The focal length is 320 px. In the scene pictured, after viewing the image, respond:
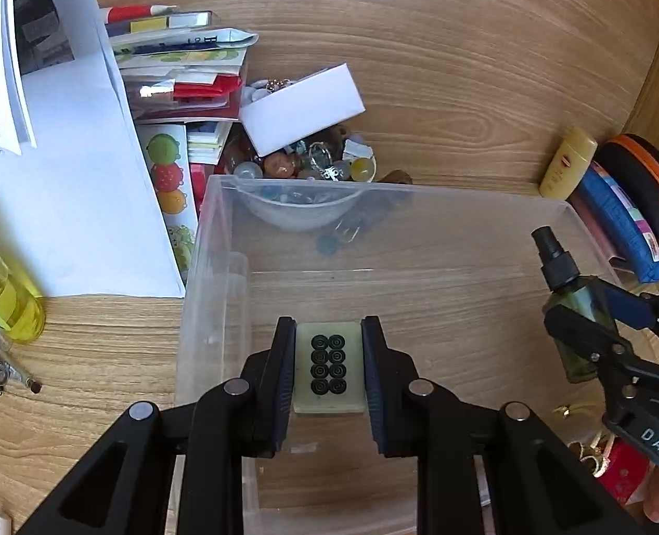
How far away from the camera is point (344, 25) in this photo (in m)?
0.19

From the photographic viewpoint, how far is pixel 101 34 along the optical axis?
0.204ft

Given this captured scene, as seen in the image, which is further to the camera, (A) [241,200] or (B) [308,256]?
(B) [308,256]

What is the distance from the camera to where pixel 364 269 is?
22.5 cm

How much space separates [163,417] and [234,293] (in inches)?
4.53

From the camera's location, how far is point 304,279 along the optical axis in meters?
0.21

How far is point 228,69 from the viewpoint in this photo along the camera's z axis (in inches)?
4.40

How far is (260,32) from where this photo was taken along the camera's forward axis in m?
0.18

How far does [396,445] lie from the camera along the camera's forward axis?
6.5 centimetres

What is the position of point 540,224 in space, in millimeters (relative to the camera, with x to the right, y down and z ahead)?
(165, -31, 211)

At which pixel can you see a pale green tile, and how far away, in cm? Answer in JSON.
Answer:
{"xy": [328, 368], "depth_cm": 10.3}

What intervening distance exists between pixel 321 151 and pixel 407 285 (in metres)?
0.11

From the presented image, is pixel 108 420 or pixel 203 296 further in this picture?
pixel 108 420

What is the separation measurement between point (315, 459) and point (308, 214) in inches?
5.30

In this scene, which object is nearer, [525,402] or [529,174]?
[525,402]

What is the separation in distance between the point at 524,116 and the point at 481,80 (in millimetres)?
79

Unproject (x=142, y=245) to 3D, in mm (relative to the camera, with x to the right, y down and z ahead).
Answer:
(-104, -11, 156)

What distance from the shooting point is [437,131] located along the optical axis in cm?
27.9
